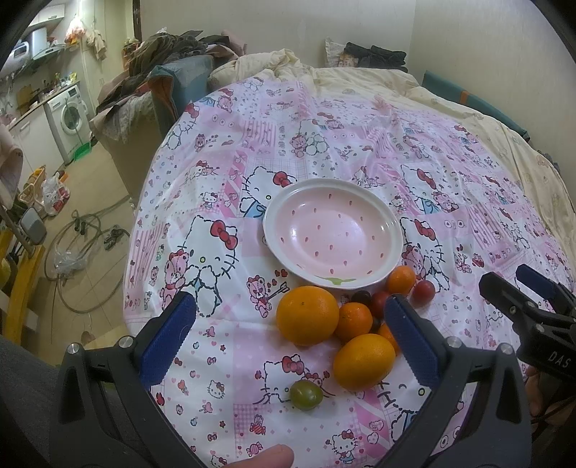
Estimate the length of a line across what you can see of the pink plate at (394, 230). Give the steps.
Actual span ≈ 19.7 cm
Edge pixels: (268, 204), (397, 263)
Apparent span = sqrt((397 - 268)^2 + (263 - 204)^2) = 142 px
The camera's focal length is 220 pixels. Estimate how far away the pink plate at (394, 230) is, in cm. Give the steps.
Depth = focal length * actual span / apparent span = 220 * 19.7 / 142 = 30.5 cm
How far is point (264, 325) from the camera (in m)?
0.219
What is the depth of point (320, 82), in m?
0.848
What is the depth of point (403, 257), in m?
0.295
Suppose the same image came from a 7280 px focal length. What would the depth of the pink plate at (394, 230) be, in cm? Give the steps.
Depth = focal length * actual span / apparent span = 7280 * 19.7 / 142 = 1010.0 cm
